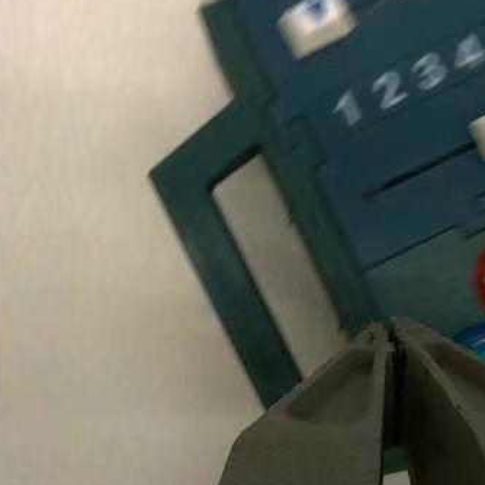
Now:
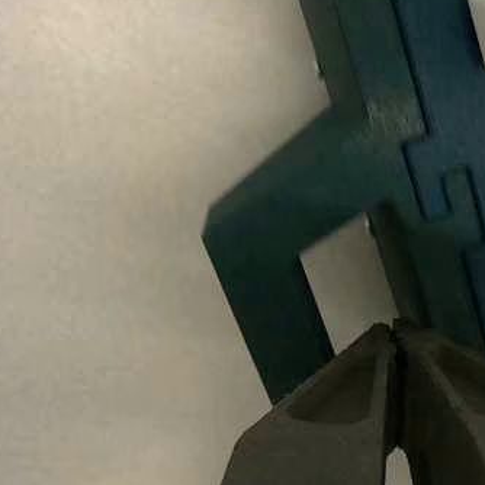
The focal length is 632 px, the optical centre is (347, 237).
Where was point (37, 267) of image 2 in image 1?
[45, 281]
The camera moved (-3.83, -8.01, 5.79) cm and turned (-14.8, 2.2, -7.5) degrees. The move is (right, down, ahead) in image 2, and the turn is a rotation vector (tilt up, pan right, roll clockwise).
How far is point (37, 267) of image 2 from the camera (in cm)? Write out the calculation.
Match in image 1: (45, 281)
Lens distortion: small
Corrected for the turn = (45, 281) rotated by (14.8, -2.2, 7.5) degrees = (14, 72)
Disparity in y = 72 - 267 = -195 px
Pixels from centre = 72 - 237 = -165 px
Depth = (focal length · move down - pixels from centre · move ahead) / disparity = (632 · (-8.01) - (-165) · 5.79) / (-195) = (-5062.32 - (-955.35)) / (-195) = -4106.97 / (-195) = 21.1 cm
